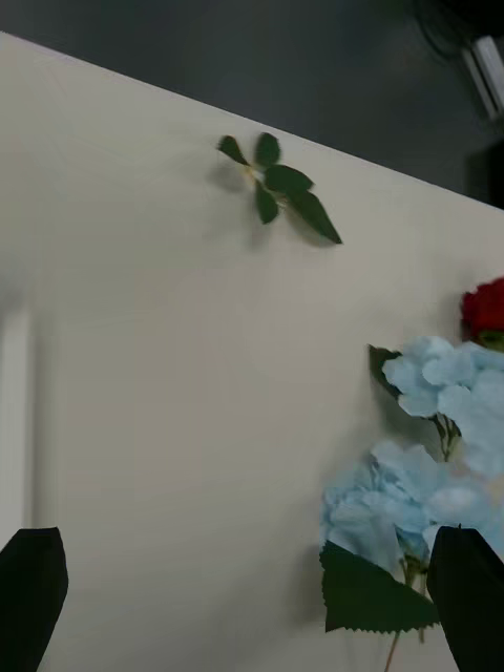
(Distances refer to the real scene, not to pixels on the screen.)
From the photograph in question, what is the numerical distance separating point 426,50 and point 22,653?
8.710 ft

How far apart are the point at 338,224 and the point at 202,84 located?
1.214m

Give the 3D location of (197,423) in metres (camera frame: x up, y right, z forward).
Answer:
(-0.064, -0.038, 0.303)

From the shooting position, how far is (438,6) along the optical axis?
2.166 m

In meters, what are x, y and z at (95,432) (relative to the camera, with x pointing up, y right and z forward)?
(-0.062, -0.100, 0.266)

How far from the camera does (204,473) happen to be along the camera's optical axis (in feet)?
0.983

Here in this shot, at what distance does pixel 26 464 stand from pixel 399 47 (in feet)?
7.851

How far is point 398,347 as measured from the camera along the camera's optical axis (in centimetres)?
42.8

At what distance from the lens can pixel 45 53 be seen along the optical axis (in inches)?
11.24

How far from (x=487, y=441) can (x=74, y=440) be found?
339 millimetres

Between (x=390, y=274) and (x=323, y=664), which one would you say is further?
(x=390, y=274)

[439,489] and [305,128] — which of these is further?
[305,128]

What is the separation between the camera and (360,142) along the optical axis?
1.699m

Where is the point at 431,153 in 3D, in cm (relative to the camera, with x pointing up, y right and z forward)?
(86.8, 86.0, 194.0)

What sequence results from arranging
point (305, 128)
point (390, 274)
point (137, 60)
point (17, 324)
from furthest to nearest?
point (305, 128), point (137, 60), point (390, 274), point (17, 324)

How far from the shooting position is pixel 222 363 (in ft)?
1.049

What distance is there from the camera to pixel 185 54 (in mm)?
1336

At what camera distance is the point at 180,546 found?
283mm

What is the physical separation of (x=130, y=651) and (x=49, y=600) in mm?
219

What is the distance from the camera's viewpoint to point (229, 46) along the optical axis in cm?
143.1

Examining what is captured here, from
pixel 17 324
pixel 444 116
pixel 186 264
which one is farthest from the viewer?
pixel 444 116

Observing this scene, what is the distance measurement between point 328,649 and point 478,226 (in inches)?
20.23

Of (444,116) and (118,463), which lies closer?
(118,463)
